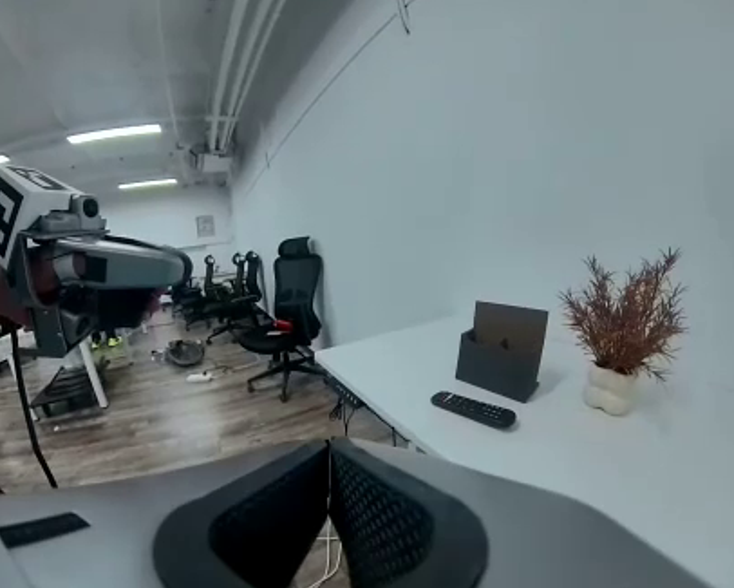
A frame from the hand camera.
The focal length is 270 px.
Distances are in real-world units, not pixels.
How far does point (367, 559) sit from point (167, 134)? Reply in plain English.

Point (167, 134) and point (367, 559) sit about 539.8 centimetres from each other.

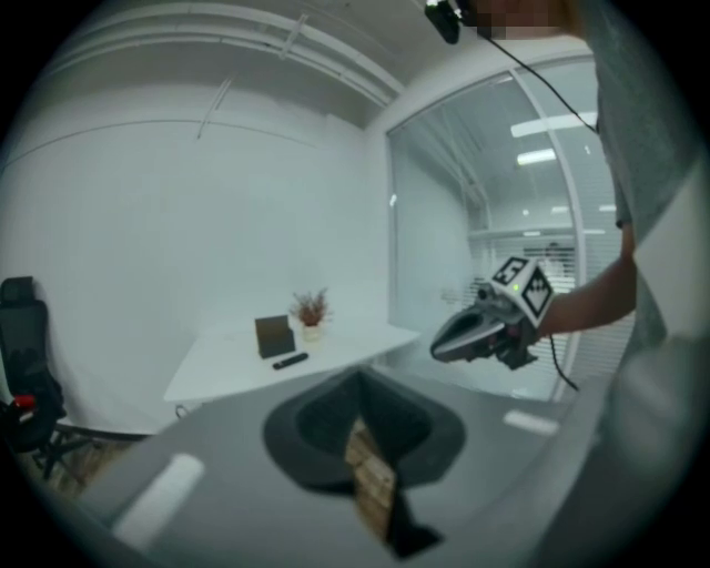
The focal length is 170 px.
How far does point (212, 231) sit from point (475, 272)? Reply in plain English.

Point (475, 272) and point (212, 231) sit about 146.6 centimetres from each other.

